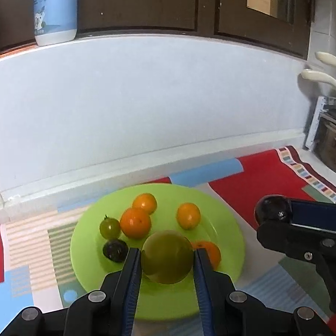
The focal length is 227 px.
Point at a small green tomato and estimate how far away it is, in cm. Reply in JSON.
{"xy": [110, 228], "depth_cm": 27.4}
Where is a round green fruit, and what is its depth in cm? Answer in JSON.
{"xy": [167, 257], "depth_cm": 10.8}
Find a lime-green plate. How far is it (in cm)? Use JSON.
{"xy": [229, 234], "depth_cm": 28.5}
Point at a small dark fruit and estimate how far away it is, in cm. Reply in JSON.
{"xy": [114, 250], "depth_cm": 24.7}
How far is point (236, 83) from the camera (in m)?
0.358
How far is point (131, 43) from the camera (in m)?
0.246
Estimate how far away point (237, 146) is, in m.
0.432
